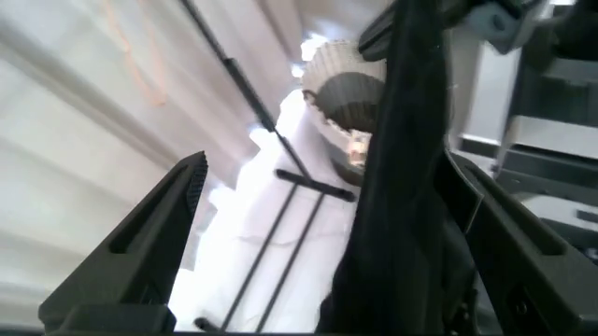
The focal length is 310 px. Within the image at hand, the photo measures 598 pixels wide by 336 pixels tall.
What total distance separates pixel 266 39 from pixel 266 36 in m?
0.01

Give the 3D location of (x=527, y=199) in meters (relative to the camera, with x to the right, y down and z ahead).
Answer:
(0.303, 0.037, 0.394)

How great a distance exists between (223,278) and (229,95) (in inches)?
30.52

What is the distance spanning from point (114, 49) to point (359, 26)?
1.18 metres

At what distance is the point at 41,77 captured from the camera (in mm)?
761

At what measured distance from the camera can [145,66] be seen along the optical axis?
38.43 inches

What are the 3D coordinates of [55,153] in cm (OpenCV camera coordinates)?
(-66.9, -4.8, 82.8)

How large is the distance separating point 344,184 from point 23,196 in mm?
1039

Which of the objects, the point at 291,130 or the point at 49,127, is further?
the point at 291,130

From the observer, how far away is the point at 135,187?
105.0 centimetres

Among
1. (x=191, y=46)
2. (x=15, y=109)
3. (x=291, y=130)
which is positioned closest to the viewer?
(x=15, y=109)

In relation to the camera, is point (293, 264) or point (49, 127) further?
point (293, 264)

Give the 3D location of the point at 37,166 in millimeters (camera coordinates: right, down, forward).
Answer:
(-695, -12, 801)

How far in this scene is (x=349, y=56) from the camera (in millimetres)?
1125

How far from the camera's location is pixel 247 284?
1175mm

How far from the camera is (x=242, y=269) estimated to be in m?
1.21

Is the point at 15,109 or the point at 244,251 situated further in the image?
the point at 244,251

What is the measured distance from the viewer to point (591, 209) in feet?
1.21

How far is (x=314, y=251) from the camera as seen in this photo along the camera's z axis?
45.85 inches

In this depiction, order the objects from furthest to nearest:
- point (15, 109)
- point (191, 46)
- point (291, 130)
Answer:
point (291, 130) → point (191, 46) → point (15, 109)

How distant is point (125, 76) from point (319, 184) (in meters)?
0.80

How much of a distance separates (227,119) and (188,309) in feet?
2.63

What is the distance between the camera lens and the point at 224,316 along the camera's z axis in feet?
3.72
